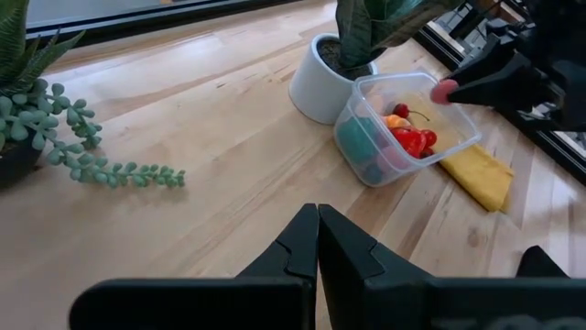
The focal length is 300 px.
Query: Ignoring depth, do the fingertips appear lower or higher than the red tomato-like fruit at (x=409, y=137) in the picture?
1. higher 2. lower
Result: 2
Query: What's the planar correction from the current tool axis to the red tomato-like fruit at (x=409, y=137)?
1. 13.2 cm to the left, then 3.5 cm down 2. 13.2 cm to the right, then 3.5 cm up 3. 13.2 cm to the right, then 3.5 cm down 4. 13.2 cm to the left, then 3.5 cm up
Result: 3
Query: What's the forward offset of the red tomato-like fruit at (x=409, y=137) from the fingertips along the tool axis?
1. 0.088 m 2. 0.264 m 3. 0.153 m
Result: 2
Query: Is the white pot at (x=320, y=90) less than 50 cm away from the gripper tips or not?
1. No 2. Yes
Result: 2
